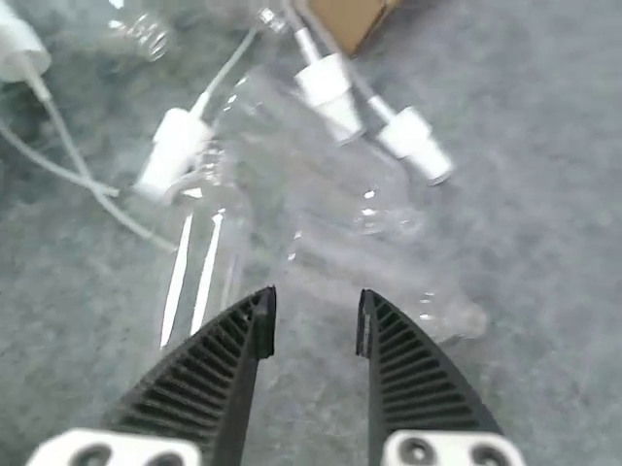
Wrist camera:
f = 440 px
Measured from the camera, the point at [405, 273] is twenty-four centimetres away.
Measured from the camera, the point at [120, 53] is twenty-two centimetres away.
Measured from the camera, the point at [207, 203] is twenty-two centimetres away.
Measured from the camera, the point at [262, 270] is twenty-two centimetres away.
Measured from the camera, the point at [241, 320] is twelve centimetres away.
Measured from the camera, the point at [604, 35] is thirty centimetres away.
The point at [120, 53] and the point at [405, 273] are nineteen centimetres apart.
